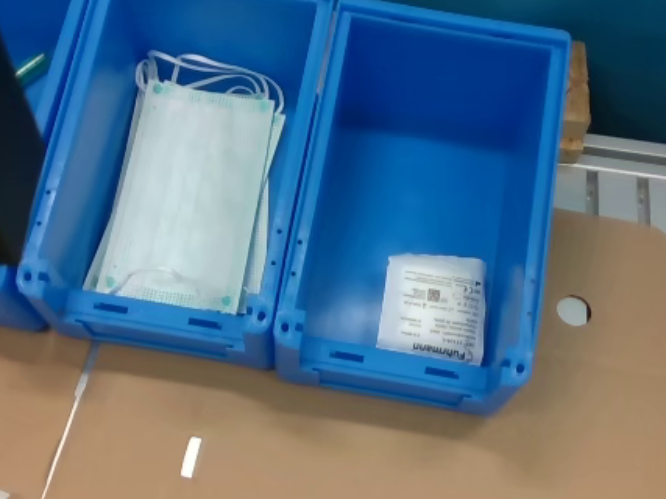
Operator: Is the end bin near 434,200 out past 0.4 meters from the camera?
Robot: yes
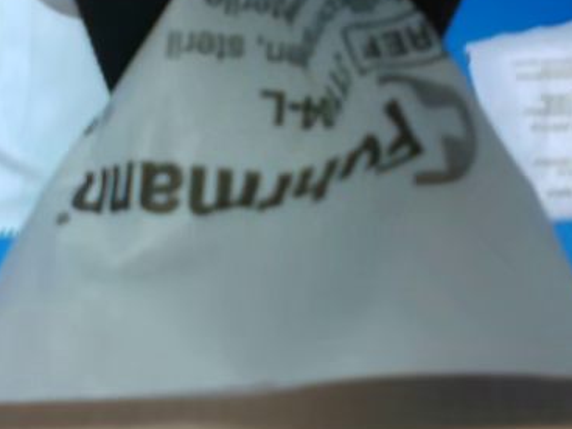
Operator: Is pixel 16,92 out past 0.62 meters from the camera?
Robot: no
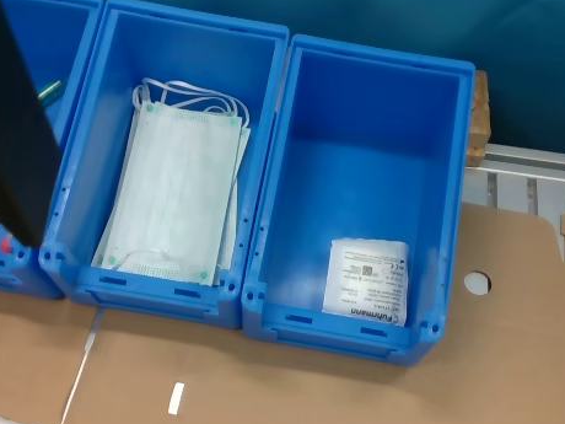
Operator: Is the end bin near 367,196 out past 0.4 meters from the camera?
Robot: yes
